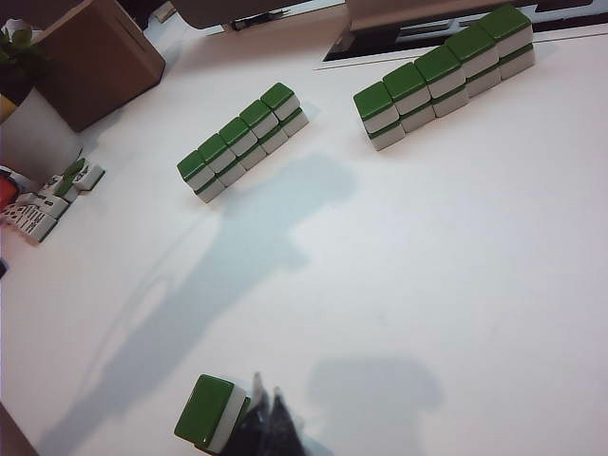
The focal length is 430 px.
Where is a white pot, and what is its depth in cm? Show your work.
Position in the image: (39, 144)
Edges: (10, 167), (60, 118)
Size in the image = √((60 - 10)² + (167 - 118)²) = 70 px
Real size ≈ 12.8 cm
Depth = focal length · real size / size in the image = 430 · 12.8 / 70 = 78.6 cm
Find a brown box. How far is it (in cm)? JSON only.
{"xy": [104, 59], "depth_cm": 82.8}
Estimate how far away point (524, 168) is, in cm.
34.2
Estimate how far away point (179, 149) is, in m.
0.662
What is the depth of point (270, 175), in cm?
50.6
